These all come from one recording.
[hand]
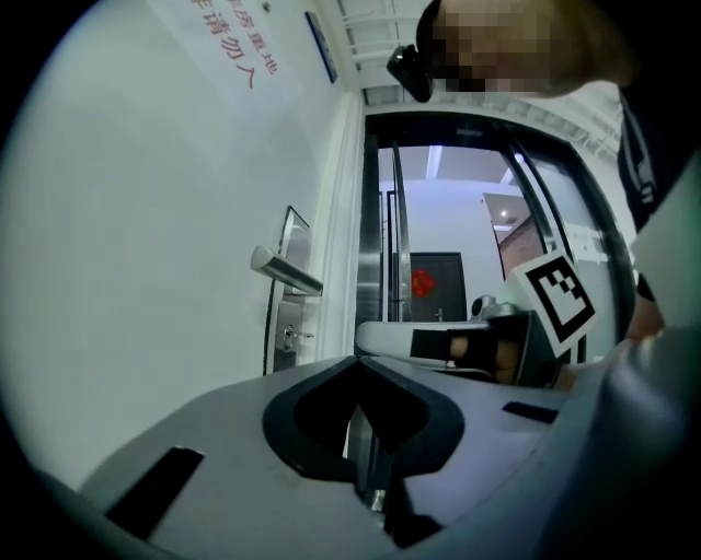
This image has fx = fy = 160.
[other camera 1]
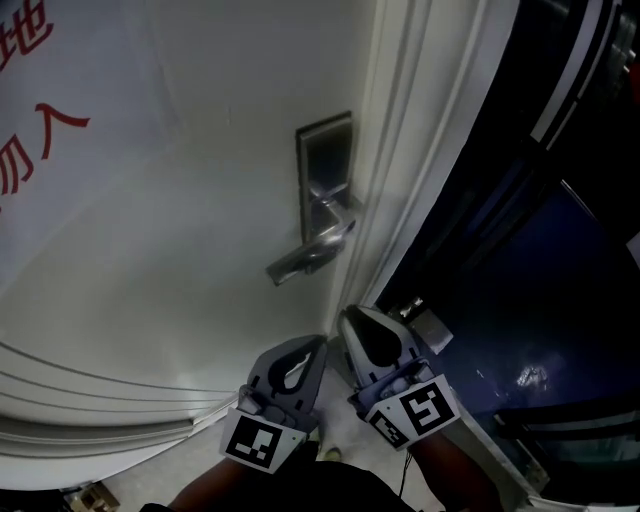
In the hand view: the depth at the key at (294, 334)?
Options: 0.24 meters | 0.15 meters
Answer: 0.24 meters
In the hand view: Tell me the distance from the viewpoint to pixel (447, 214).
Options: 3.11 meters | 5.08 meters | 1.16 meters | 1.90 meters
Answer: 3.11 meters
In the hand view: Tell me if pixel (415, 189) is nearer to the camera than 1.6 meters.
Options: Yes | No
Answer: No
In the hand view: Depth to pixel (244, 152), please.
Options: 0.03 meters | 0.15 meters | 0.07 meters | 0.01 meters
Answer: 0.15 meters
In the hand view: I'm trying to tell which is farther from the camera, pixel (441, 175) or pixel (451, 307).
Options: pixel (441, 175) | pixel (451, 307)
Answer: pixel (441, 175)
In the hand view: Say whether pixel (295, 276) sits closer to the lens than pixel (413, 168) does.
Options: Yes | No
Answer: Yes
